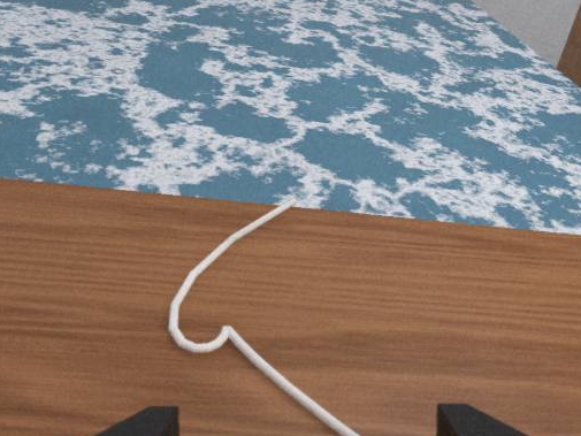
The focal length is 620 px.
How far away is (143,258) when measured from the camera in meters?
0.29

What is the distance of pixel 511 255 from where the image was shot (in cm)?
32.8

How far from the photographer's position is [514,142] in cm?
45.8

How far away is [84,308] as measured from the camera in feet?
0.84

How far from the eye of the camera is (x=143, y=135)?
386 millimetres

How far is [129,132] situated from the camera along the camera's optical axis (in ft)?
1.27

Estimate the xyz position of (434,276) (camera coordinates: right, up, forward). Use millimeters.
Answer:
(71, -29, 303)

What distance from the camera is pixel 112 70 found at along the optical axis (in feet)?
1.52

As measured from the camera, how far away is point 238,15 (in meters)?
0.62

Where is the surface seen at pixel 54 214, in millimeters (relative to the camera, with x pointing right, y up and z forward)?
(-114, 2, 304)

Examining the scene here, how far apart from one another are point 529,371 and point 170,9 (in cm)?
49.4

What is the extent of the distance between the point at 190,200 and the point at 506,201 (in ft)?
0.64

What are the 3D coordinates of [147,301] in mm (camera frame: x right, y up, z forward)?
(-60, -35, 263)

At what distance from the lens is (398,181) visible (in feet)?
1.25
